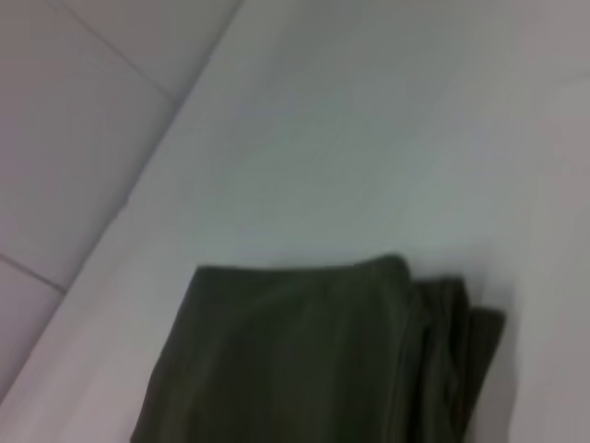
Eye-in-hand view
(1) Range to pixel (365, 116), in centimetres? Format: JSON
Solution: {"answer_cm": 53.0}
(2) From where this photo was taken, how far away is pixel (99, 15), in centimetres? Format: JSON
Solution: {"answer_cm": 91.8}
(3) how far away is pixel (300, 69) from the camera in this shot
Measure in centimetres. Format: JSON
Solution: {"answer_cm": 71.5}
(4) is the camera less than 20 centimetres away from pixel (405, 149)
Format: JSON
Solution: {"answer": false}
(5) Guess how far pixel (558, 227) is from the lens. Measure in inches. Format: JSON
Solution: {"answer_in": 12.3}
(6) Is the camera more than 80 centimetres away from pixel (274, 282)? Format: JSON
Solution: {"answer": false}
